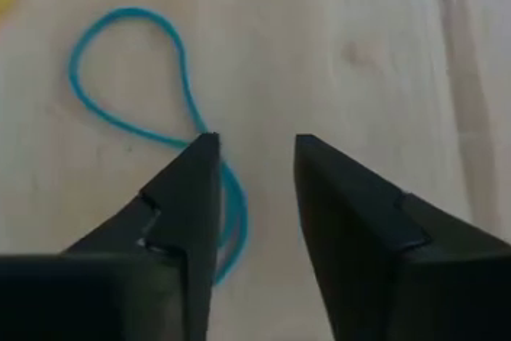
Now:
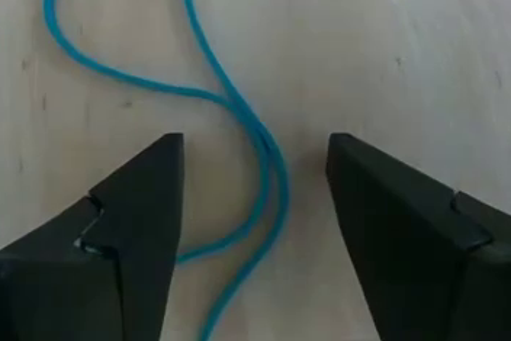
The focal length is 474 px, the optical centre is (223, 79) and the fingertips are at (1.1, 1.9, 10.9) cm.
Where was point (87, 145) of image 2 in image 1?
[96, 180]
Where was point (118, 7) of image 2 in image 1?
[128, 73]
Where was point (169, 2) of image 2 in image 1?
[168, 74]
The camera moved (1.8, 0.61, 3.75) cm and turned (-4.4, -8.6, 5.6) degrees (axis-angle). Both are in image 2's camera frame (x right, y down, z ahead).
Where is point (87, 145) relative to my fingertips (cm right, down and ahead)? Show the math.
Match in image 1: (96, 180)
Lens distortion: small
With the camera's turn undone = (96, 180) rotated by (4.4, 8.6, -5.6) degrees = (179, 148)
Shift in x = 179 - 87 = 92 px
Pixels from centre = 179 - 223 = -44 px
Depth = (focal length · move right - pixels from centre · move ahead) / shift = (474 · 1.8 - (-44) · 3.75) / 92 = (853.2 - (-165)) / 92 = 1018.2 / 92 = 11.1 cm
Right of the camera = (x - centre x) · depth / focal length = (87 - 223) · 11.1 / 474 = -3.2 cm
Down from the camera = (y - centre y) · depth / focal length = (145 - 79) · 11.1 / 474 = 1.5 cm
Offset = (right, down, depth) - fingertips = (-3.2, 1.5, 11.1) - (1.1, 1.9, 10.9) = (-4.3, -0.4, 0.2) cm
Would closing now pinch that exact spot? maybe
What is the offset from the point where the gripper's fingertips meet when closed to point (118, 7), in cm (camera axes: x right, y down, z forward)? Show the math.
Match in image 1: (128, 73)
Lens distortion: small
With the camera's turn undone = (128, 73) rotated by (4.4, 8.6, -5.6) degrees = (198, 43)
Shift in x = 198 - 118 = 80 px
Pixels from centre = 198 - 223 = -25 px
Depth = (focal length · move right - pixels from centre · move ahead) / shift = (474 · 1.8 - (-25) · 3.75) / 80 = (853.2 - (-93.75)) / 80 = 946.95 / 80 = 11.8 cm
Right of the camera = (x - centre x) · depth / focal length = (118 - 223) · 11.8 / 474 = -2.6 cm
Down from the camera = (y - centre y) · depth / focal length = (7 - 79) · 11.8 / 474 = -1.8 cm
Offset = (right, down, depth) - fingertips = (-2.6, -1.8, 11.8) - (1.1, 1.9, 10.9) = (-3.7, -3.7, 0.9) cm
Would closing now pinch that exact spot? no
